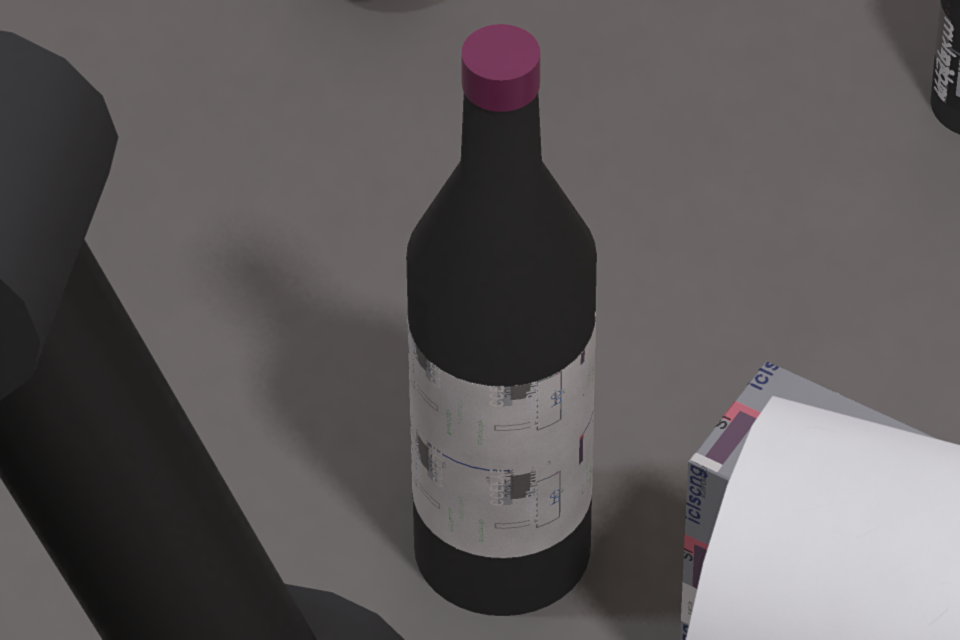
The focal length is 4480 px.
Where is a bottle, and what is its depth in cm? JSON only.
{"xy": [501, 354], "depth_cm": 177.2}
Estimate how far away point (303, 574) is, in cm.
191.5
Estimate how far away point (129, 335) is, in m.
1.493
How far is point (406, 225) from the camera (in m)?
2.048
